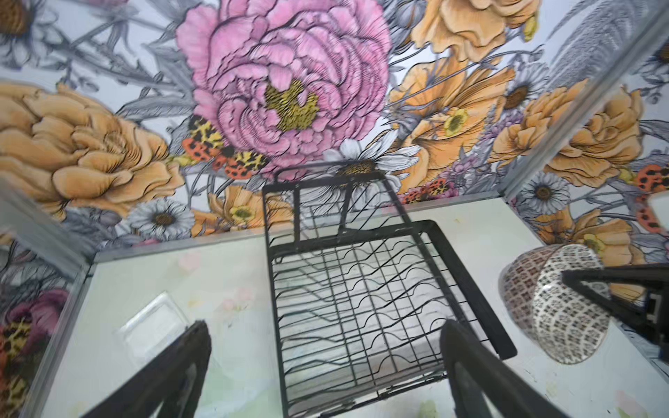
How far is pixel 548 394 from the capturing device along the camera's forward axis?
1.427ft

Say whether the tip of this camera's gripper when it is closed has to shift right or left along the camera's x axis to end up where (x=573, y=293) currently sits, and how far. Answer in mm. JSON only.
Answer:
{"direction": "right", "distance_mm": 283}

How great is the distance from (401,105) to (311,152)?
20.4cm

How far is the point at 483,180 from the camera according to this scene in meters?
0.745

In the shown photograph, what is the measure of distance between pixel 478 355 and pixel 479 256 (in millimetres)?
645

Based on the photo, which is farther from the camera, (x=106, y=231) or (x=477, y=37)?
(x=106, y=231)

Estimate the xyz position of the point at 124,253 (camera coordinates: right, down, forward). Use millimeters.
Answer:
(-466, 113, 544)

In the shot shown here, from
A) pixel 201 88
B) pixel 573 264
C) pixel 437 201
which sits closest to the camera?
pixel 573 264

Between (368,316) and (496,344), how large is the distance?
23.5cm

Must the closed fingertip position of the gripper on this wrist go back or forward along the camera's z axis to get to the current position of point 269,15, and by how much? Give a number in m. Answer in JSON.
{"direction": "forward", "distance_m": 0.226}

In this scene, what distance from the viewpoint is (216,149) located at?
17.39 inches

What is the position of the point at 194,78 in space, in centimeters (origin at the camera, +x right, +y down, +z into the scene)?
(-19.6, -17.2, 35.1)

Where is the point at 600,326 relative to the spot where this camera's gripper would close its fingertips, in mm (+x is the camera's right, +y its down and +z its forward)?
(296, 75, 158)

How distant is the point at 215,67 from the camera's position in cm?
34.9

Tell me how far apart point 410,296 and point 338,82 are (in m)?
0.431

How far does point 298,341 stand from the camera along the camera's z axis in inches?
17.72

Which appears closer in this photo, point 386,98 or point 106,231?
point 386,98

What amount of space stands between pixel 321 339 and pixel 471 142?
22.40 inches

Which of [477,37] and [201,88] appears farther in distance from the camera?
[477,37]

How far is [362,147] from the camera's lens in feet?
1.713

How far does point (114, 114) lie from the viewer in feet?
1.177

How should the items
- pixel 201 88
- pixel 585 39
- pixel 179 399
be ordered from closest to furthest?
1. pixel 179 399
2. pixel 201 88
3. pixel 585 39

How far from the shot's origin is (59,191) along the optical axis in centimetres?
42.3

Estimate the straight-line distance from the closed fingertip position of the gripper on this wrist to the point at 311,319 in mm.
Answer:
421

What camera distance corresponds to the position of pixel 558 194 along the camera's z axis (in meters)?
0.667

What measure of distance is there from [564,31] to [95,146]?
2.854ft

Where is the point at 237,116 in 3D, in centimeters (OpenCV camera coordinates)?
(-15.3, -13.7, 40.8)
